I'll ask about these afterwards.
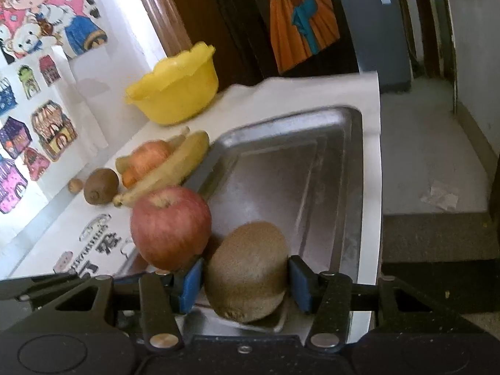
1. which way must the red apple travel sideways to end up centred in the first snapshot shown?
Right
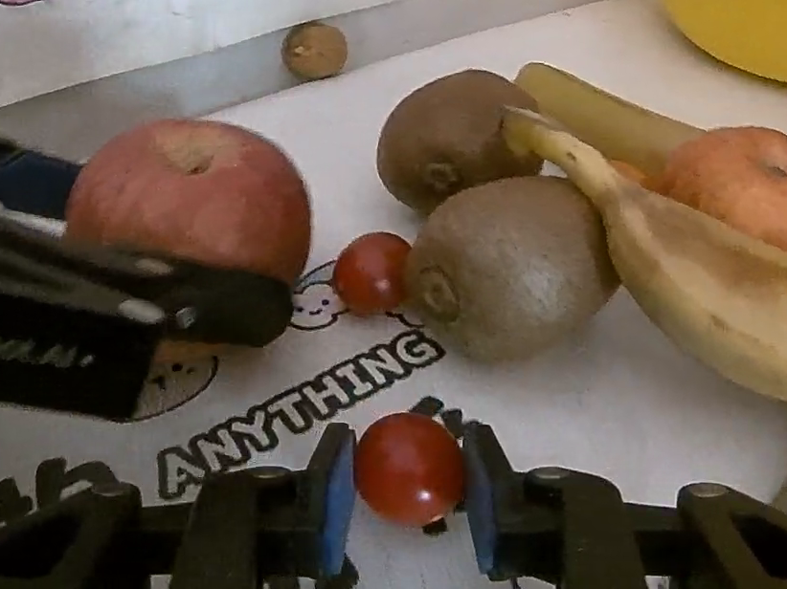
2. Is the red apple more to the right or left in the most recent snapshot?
Right
